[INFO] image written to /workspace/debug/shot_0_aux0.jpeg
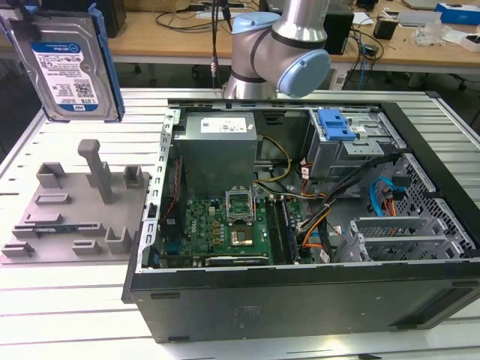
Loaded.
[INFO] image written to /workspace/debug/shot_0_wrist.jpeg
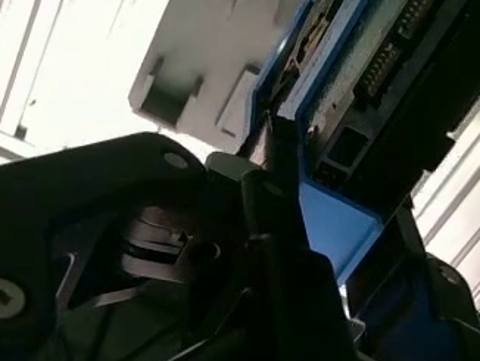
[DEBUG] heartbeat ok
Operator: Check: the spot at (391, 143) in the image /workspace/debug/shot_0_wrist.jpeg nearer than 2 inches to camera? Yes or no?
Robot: No
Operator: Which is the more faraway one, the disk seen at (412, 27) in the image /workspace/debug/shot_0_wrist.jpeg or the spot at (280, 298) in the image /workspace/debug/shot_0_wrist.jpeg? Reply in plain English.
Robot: When the disk seen at (412, 27) in the image /workspace/debug/shot_0_wrist.jpeg and the spot at (280, 298) in the image /workspace/debug/shot_0_wrist.jpeg are compared by camera distance, the farther is the disk seen at (412, 27) in the image /workspace/debug/shot_0_wrist.jpeg.
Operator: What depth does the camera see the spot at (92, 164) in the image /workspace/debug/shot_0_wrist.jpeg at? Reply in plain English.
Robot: The depth of the spot at (92, 164) in the image /workspace/debug/shot_0_wrist.jpeg is 3.9 inches.
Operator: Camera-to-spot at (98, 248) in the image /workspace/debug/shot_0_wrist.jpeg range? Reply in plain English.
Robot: Seen from the camera, the spot at (98, 248) in the image /workspace/debug/shot_0_wrist.jpeg lies at a depth of 4.0 inches.
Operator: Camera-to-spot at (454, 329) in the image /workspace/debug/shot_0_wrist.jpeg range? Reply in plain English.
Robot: Seen from the camera, the spot at (454, 329) in the image /workspace/debug/shot_0_wrist.jpeg lies at a depth of 3.7 inches.
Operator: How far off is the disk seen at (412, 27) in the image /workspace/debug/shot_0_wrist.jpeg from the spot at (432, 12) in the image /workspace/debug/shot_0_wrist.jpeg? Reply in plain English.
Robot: Measured point to point, the spot at (432, 12) in the image /workspace/debug/shot_0_wrist.jpeg and the disk seen at (412, 27) in the image /workspace/debug/shot_0_wrist.jpeg are 0.2 inches apart.
